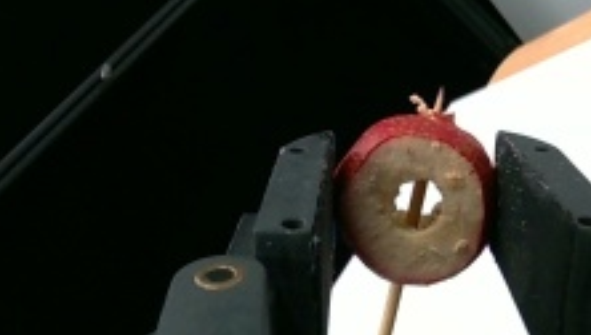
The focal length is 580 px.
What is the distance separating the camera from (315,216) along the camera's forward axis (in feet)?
0.255

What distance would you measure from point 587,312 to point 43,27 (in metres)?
1.336

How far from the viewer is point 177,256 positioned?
129.5cm

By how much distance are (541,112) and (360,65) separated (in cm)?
114.3

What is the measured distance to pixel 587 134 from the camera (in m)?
0.328

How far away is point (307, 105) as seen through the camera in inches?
57.32

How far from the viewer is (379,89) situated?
5.027 ft

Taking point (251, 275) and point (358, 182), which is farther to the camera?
point (358, 182)

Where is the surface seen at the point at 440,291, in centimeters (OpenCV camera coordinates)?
(9.0, 7.6, 35.2)

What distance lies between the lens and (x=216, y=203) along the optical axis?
1.341 meters

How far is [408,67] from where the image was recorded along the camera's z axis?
1.570 metres

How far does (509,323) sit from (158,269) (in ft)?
3.564

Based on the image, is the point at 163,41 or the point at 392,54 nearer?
the point at 163,41

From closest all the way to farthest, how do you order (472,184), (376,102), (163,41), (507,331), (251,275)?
(251,275)
(472,184)
(507,331)
(163,41)
(376,102)

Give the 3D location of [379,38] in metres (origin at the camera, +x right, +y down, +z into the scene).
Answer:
(0.231, -0.352, 1.552)

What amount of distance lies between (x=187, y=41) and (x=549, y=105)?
1.081 meters

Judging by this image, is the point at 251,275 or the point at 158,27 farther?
the point at 158,27

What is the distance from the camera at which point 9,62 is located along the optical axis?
121.6 cm

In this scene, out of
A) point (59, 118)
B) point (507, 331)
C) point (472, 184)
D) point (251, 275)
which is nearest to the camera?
point (251, 275)

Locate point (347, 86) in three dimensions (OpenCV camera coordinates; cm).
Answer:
(13.9, -21.2, 150.1)

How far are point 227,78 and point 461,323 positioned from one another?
114.7 cm

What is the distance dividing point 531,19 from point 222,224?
109.6 cm

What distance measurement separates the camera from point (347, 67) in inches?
59.35
